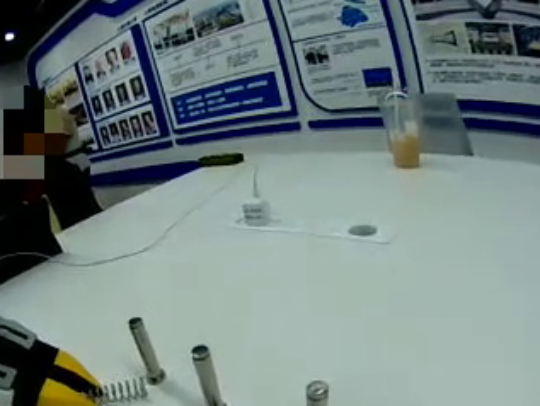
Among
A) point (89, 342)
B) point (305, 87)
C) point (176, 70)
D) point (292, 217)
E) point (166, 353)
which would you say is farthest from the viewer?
point (176, 70)

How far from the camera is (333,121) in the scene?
2.284 m

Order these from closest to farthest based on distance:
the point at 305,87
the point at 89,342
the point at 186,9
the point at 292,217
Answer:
1. the point at 89,342
2. the point at 292,217
3. the point at 305,87
4. the point at 186,9

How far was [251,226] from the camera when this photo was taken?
0.566 metres

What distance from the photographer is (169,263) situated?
0.478 m

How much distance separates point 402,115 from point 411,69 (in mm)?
1372

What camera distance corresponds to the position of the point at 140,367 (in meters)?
0.268

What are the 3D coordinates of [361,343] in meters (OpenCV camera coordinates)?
(0.080, 0.108, 0.270)

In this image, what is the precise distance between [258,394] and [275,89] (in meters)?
2.363

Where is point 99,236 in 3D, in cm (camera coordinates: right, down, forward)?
(-34.8, 6.2, 67.5)

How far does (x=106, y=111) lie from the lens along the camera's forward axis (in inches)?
132.60

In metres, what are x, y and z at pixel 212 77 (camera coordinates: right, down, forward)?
(-0.391, -0.969, 2.612)

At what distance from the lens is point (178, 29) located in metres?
2.576

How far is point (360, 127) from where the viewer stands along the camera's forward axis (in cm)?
220.4

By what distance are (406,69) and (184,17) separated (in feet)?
5.443

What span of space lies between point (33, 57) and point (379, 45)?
4.165m

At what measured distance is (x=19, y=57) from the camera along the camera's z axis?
152.12 inches

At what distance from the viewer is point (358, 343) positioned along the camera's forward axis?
0.272m

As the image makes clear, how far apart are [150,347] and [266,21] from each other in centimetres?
239.1

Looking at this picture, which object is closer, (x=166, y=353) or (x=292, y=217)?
(x=166, y=353)

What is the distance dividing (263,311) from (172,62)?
2811mm

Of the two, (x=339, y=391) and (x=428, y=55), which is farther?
(x=428, y=55)

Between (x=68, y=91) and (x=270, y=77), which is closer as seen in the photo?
(x=270, y=77)
